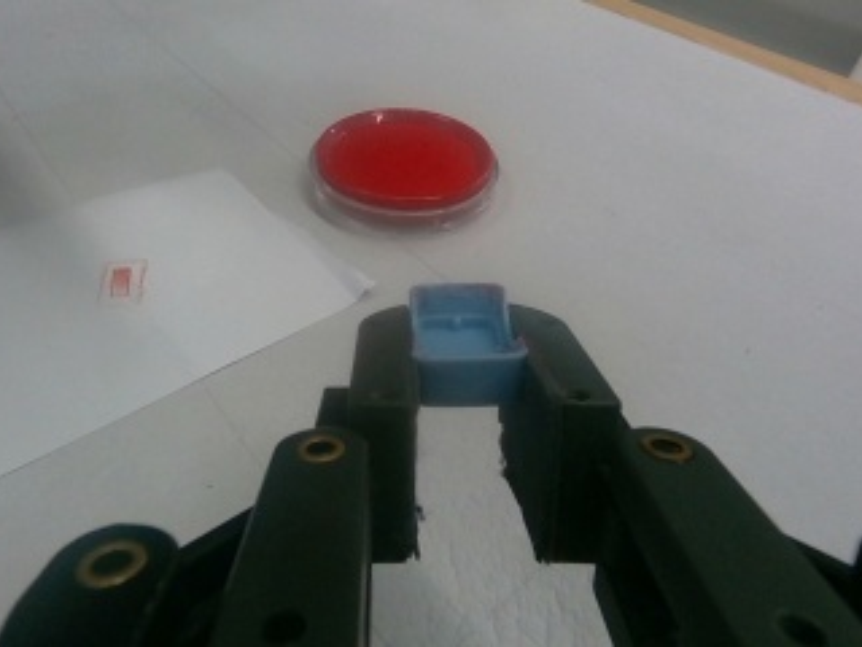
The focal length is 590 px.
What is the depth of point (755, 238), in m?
0.244
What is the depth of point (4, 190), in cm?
23.9
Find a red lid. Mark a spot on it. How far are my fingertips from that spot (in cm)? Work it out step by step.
Where the fingertips would meet: at (452, 357), depth ~ 11.2 cm
Red lid: at (408, 165), depth ~ 24.5 cm
Forward = object depth - fingertip depth = 24.5 - 11.2 = 13.3 cm
Right of the fingertips ~ -0.8 cm
Down from the fingertips ~ -7.2 cm
Distance = sqrt(forward**2 + right**2 + down**2) = sqrt(13.3**2 + (-0.8)**2 + (-7.2)**2) = 15.1 cm
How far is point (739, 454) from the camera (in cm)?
17.0
